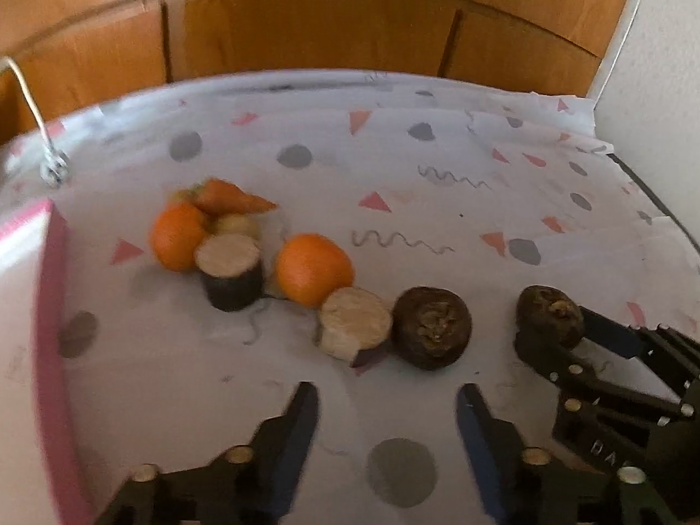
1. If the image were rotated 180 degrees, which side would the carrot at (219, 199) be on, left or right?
Right.
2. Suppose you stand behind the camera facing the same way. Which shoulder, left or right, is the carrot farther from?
Right.
